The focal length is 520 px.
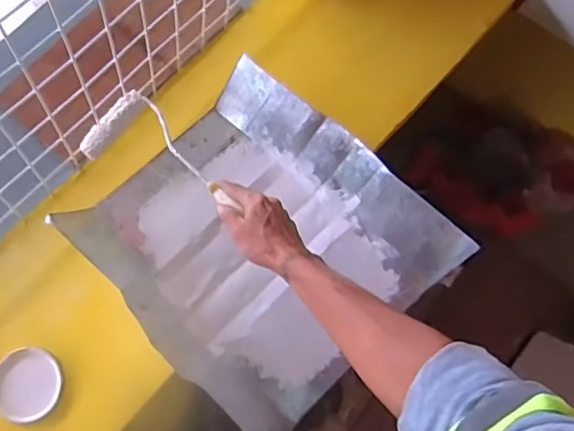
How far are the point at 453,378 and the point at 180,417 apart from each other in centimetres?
96.9

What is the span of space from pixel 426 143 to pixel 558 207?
38.7 cm

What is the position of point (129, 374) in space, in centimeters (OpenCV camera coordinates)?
(-22.4, 22.5, 71.6)

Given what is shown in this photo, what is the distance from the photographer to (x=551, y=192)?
5.221 feet

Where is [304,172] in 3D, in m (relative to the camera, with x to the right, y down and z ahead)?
(0.020, -0.063, 0.776)

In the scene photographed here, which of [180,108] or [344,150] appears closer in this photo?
[344,150]

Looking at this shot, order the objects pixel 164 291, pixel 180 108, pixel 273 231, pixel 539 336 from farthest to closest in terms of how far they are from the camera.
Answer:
pixel 539 336 → pixel 180 108 → pixel 164 291 → pixel 273 231

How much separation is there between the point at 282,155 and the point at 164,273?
0.245 metres

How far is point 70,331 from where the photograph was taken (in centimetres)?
69.7

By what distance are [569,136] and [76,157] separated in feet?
4.498

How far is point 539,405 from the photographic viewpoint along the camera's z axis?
0.366 meters

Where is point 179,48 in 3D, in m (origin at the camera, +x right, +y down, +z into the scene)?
(-0.163, -0.252, 0.767)

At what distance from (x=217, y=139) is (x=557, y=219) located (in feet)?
3.929

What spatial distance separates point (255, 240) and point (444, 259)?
0.262m

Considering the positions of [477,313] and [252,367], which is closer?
[252,367]

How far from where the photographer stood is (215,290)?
28.41 inches

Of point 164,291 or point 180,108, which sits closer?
point 164,291

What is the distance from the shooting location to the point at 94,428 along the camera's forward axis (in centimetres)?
66.7

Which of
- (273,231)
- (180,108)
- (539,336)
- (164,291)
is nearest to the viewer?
(273,231)

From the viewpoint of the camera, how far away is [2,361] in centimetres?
63.4

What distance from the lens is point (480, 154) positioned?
1600mm

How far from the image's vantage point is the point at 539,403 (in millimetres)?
367

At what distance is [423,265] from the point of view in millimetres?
741
